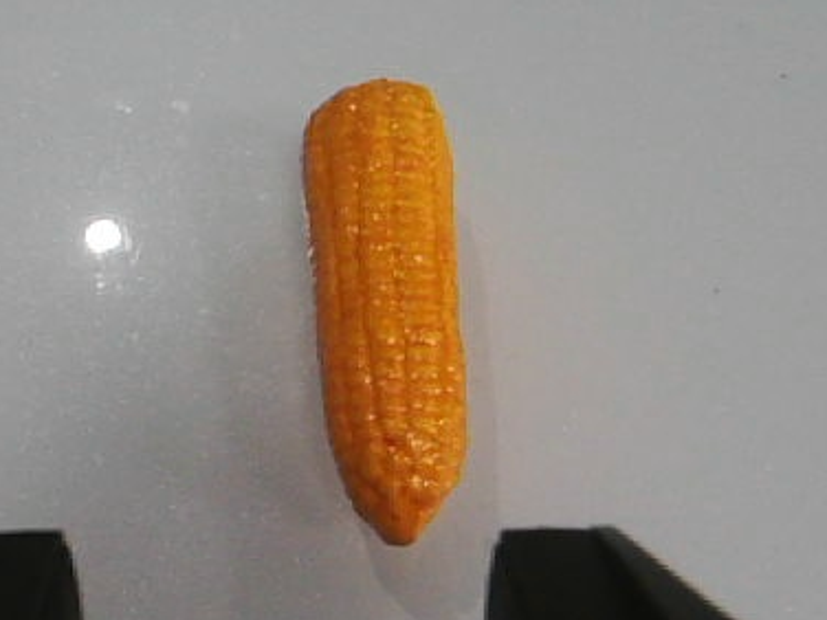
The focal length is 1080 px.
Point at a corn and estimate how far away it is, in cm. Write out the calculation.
Position in the image: (379, 172)
Endpoints: (373, 82), (400, 543)
Span in pixels = √((400 − 373)² + (543 − 82)²) = 462 px
True span ≈ 13.2 cm
Distance = focal length × true span ÷ span in pixels = 1080 × 13.2 ÷ 462 = 30.9 cm
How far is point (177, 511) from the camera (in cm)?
31.1
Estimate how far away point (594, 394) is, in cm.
31.7
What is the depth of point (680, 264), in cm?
33.3
